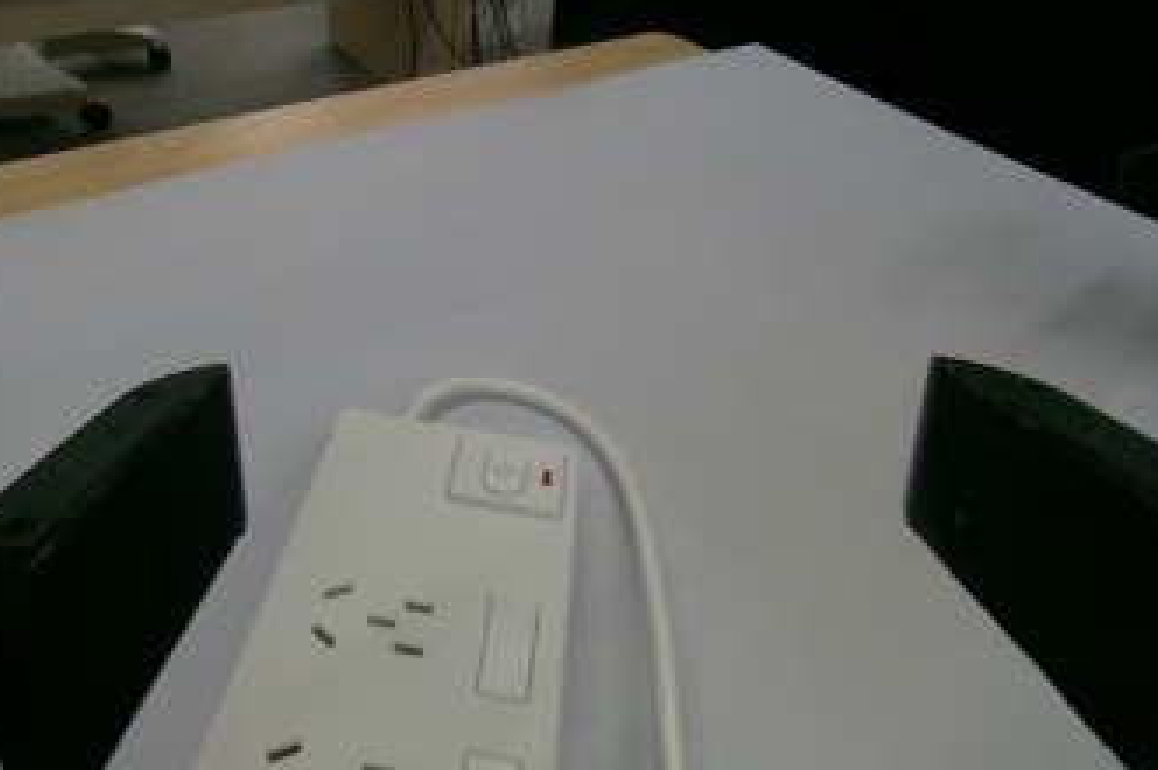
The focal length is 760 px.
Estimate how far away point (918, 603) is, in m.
0.256
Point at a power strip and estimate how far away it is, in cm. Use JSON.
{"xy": [397, 673], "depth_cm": 19.9}
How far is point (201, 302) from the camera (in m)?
0.339
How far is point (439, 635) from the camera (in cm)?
20.7
